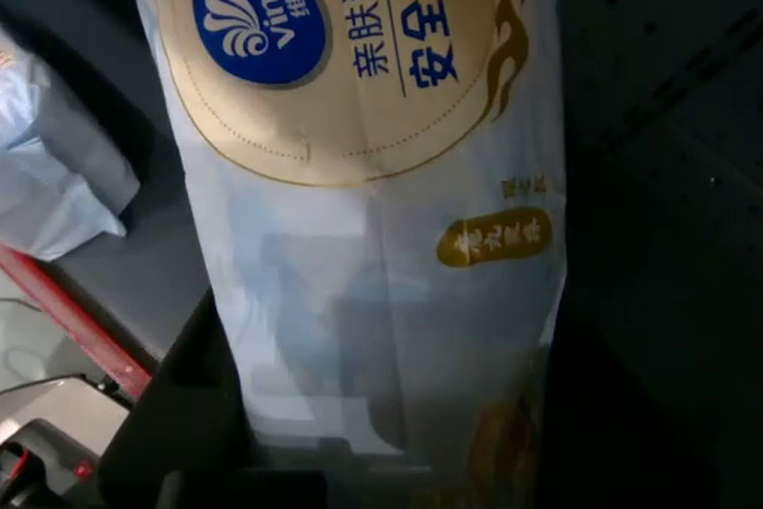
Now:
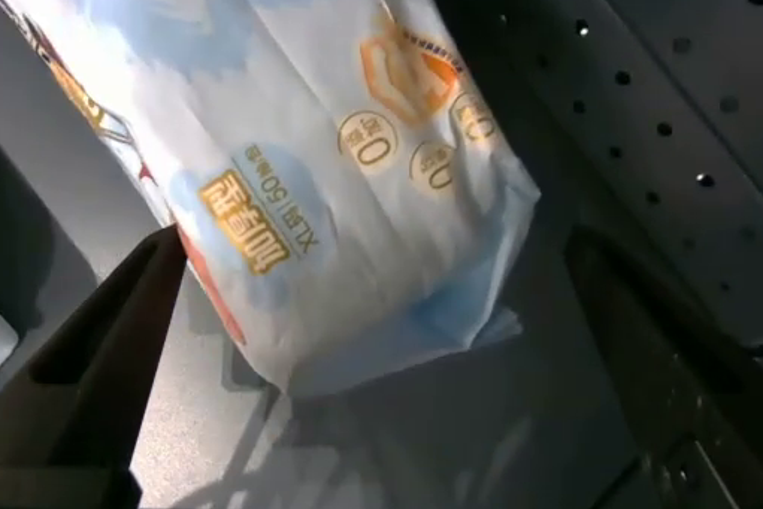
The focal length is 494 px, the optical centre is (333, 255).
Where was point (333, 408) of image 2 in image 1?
hidden
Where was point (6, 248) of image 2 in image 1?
[128, 140]
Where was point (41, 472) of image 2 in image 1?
on the gripper
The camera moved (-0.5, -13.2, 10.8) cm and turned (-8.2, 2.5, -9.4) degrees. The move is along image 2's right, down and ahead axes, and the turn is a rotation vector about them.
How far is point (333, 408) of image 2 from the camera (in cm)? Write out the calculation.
Match in image 1: hidden, so can't triangulate
Depth ≈ 18.4 cm
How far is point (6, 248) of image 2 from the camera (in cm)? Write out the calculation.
Match in image 1: (128, 140)
Lens distortion: small
Without the rotation = (128, 140) rotated by (8.2, -2.5, 9.4) degrees = (120, 23)
Disparity in y = 23 - 248 = -225 px
Pixels from centre = 23 - 255 = -232 px
Depth = (focal length · move down - pixels from centre · move ahead) / disparity = (494 · (-13.2) - (-232) · 10.8) / (-225) = (-6520.8 - (-2505.6)) / (-225) = -4015.2 / (-225) = 17.8 cm
